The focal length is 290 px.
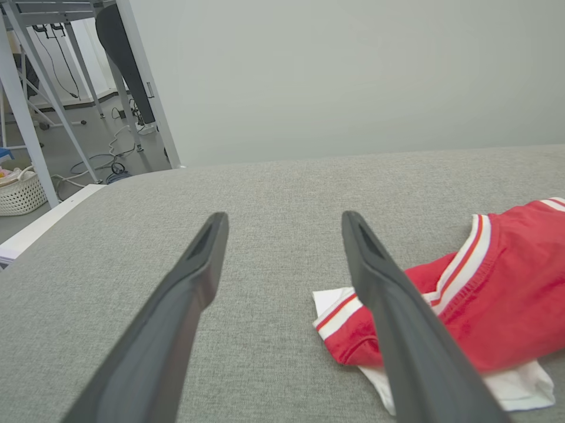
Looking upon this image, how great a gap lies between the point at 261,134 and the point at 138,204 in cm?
37.5

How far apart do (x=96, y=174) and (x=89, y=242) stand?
1.245m

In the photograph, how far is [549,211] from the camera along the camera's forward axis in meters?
0.254

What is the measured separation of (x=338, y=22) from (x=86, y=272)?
1.881 feet

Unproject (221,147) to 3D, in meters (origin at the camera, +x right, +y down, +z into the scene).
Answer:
(-0.153, -0.162, 0.707)

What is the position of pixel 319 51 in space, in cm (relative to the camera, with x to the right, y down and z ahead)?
(7.3, -32.0, 55.9)

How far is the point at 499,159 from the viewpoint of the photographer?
15.10 inches

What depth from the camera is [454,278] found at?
0.199m

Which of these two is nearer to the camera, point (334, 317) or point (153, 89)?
point (334, 317)

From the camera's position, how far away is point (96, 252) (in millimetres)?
303

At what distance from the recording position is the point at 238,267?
257 millimetres

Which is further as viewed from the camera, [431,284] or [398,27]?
[398,27]

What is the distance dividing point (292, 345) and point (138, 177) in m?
0.401

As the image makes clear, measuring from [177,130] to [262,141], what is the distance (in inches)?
8.35

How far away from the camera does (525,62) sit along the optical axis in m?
0.542

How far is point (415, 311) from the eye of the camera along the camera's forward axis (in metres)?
0.068

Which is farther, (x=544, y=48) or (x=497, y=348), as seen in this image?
(x=544, y=48)

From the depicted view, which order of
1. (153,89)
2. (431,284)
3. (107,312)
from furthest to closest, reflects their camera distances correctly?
(153,89)
(107,312)
(431,284)

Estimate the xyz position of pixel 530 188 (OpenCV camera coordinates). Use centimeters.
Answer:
(27.0, -2.5, 31.2)

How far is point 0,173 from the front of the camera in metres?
1.136

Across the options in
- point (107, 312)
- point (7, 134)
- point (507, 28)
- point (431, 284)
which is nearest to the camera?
point (431, 284)

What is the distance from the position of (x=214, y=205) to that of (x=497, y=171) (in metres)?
0.345

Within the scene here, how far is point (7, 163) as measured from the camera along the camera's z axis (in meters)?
1.198
